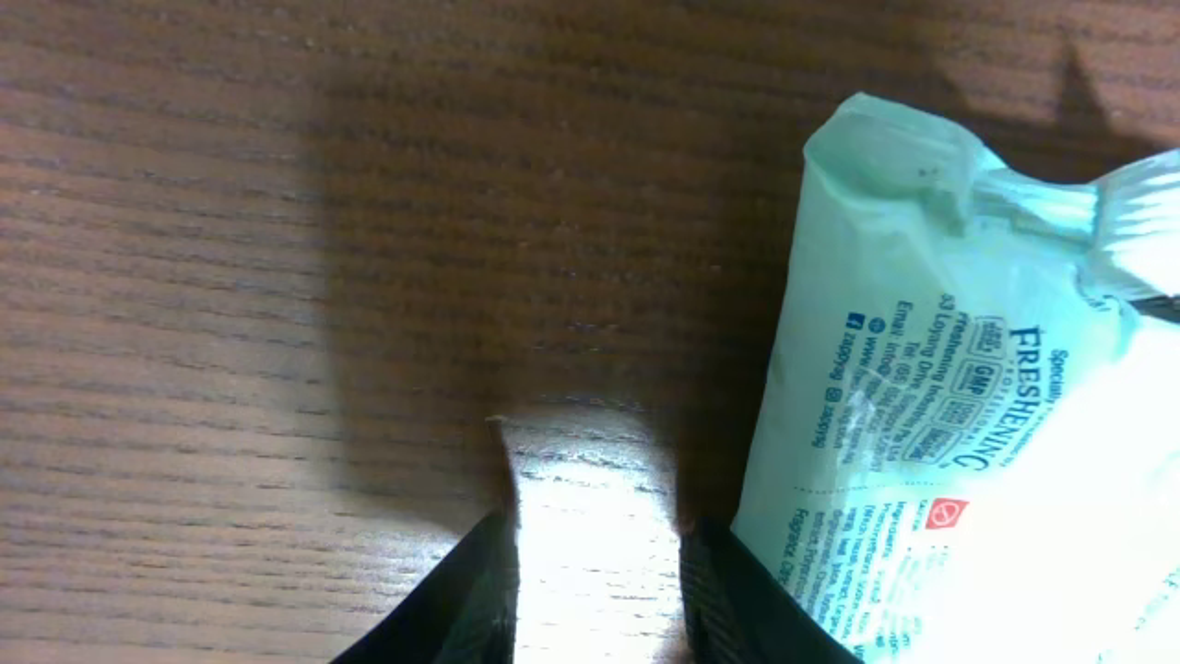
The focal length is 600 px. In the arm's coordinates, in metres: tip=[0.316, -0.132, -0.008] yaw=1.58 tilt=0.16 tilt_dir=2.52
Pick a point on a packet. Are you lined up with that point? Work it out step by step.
Packet: pixel (955, 519)
Where the gripper would land: (586, 536)
Error right in the picture ≈ 0.057 m
Error up in the picture ≈ 0.006 m
Picture right, in the arm's axes = (cos(yaw), sin(yaw)) = (cos(1.58), sin(1.58)) = (-0.009, 1.000)
Picture up, in the arm's axes = (-sin(yaw), cos(yaw)) = (-1.000, -0.009)
Move = error right * picture right + error up * picture up = 0.057 * (-0.009, 1.000) + 0.006 * (-1.000, -0.009) = (-0.007, 0.057) m
Target = tip + move = (0.316, -0.132) + (-0.007, 0.057) = (0.309, -0.075) m
Distance to move = sqrt((-0.007)^2 + 0.057^2) = 0.057 m
Lined up (within 0.02 m)? 0.057 >= 0.02, so no
